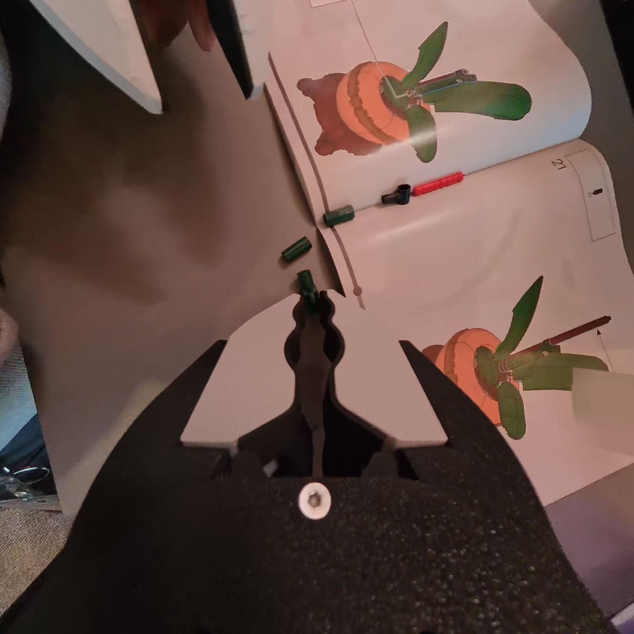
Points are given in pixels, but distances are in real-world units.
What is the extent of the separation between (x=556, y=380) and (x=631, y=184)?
135 millimetres

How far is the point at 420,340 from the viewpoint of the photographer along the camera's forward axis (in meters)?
0.15

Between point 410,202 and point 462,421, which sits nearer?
point 462,421

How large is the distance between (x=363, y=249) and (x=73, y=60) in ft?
0.61

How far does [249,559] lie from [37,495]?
300 mm

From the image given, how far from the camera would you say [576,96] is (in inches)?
6.15

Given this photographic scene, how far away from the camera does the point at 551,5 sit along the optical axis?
0.17 metres

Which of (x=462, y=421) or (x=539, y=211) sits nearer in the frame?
(x=462, y=421)

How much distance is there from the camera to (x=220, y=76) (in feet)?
0.49

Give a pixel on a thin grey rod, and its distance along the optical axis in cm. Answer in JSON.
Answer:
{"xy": [369, 207], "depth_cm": 15.2}

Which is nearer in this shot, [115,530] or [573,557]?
[115,530]

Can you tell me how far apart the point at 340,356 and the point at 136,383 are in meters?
0.11

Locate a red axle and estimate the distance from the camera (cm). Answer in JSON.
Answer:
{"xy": [439, 184], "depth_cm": 15.2}

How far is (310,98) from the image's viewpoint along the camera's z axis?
0.15 m

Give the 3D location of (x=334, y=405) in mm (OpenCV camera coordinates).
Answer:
(5, 24, 71)

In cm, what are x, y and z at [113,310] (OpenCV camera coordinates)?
(-10.6, -0.3, 13.8)

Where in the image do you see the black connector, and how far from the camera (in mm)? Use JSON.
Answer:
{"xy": [396, 193], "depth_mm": 148}

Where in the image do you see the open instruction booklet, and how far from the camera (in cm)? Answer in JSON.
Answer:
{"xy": [446, 247], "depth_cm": 15.5}

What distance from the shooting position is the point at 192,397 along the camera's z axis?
0.241 feet

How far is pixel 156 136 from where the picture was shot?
144 mm

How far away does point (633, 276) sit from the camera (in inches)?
6.50
